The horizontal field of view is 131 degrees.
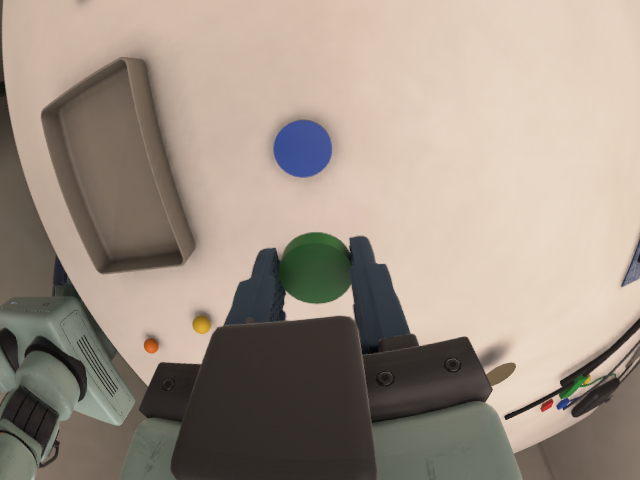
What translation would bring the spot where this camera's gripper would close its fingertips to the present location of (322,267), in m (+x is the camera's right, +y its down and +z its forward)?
(0.004, 0.001, -0.012)

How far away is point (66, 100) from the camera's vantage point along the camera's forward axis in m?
0.193

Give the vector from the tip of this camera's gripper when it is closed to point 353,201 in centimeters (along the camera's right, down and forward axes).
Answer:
(3.5, -5.1, 11.5)

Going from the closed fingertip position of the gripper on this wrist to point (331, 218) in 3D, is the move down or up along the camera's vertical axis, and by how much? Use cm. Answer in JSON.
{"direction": "up", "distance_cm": 3.5}

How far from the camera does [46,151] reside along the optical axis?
231mm

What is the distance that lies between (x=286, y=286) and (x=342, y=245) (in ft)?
0.125

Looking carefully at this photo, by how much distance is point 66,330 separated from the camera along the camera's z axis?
348 millimetres

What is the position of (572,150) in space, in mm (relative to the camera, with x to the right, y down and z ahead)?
(311, -110, 232)

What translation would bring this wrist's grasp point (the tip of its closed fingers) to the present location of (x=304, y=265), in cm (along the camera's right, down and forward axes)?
(-0.6, 0.0, -1.2)

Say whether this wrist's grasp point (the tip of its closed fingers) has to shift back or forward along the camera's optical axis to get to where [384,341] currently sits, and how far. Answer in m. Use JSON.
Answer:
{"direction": "back", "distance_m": 0.076}

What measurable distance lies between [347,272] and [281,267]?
3.5cm

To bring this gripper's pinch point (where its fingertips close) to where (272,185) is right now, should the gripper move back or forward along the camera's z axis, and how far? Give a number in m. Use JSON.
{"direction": "forward", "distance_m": 0.107}

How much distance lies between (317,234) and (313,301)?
3.9 cm

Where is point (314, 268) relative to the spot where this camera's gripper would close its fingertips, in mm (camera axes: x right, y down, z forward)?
(-1, 2, -12)

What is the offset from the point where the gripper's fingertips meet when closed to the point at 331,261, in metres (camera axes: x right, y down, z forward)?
(0.008, -0.002, -0.014)

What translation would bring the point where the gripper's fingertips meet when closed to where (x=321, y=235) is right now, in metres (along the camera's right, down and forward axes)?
(0.003, -0.016, -0.011)

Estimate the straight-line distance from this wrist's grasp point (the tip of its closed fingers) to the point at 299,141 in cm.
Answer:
12.5

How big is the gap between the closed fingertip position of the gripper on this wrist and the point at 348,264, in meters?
0.022

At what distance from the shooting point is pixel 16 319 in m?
0.325

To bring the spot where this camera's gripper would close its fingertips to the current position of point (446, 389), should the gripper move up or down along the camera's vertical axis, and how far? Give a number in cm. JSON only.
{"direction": "down", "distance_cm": 2.2}
